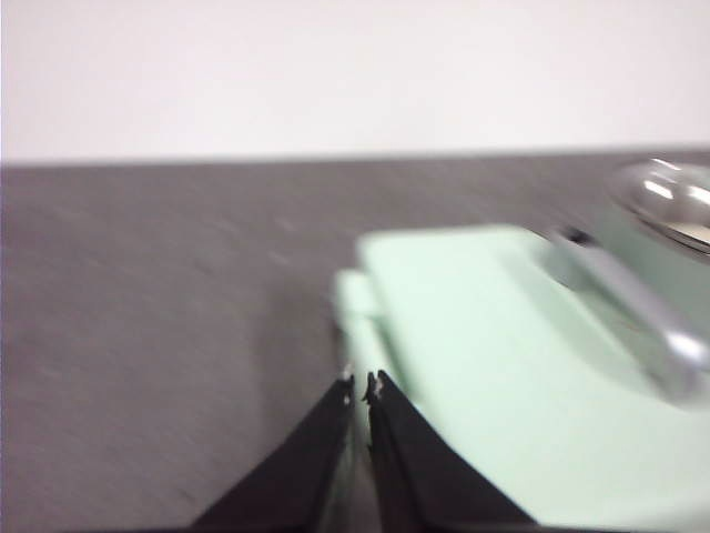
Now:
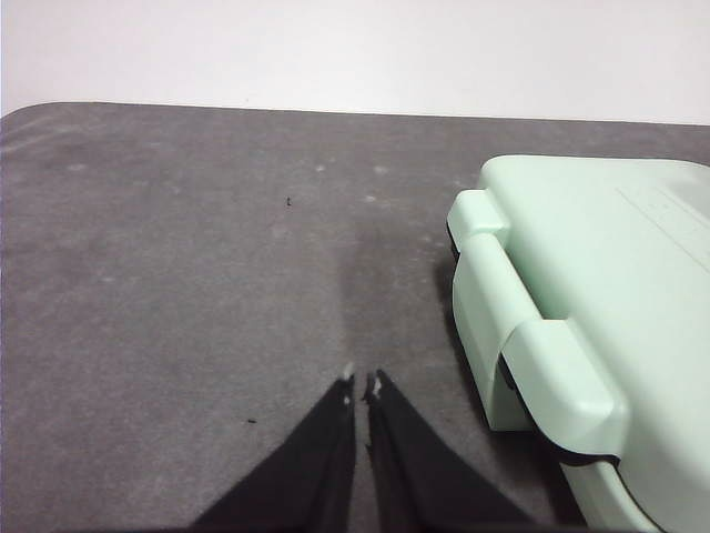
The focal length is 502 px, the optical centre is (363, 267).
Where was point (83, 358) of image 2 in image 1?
[39, 455]
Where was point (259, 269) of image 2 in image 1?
[183, 345]
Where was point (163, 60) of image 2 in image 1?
[67, 122]
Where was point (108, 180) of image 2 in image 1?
[28, 262]
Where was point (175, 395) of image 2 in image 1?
[123, 480]
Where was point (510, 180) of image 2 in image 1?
[383, 265]
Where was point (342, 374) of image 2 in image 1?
[260, 440]
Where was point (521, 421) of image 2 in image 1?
hidden
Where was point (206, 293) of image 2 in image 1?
[138, 377]
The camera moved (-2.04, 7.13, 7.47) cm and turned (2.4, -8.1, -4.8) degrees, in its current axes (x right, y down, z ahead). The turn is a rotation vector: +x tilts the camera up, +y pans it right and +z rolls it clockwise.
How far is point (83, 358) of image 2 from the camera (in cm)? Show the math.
Same point in image 1: (39, 455)
Lens distortion: small
With the camera's turn undone = (39, 455) rotated by (-2.4, 8.1, 4.8) degrees = (114, 440)
Disparity in y = 440 − 358 = 82 px
Pixels from centre = 440 − 267 = 173 px
Depth = (focal length × move down − pixels from centre × move ahead) / disparity = (502 × 7.13 − 173 × 7.47) / 82 = (3579.26 − 1292.31) / 82 = 2286.95 / 82 = 27.9 cm
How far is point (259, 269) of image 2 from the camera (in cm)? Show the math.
Same point in image 1: (183, 345)
Lens distortion: small
With the camera's turn undone = (183, 345) rotated by (-2.4, 8.1, 4.8) degrees = (252, 351)
Disparity in y = 351 − 269 = 82 px
Pixels from centre = 351 − 267 = 84 px
Depth = (focal length × move down − pixels from centre × move ahead) / disparity = (502 × 7.13 − 84 × 7.47) / 82 = (3579.26 − 627.48) / 82 = 2951.78 / 82 = 36.0 cm
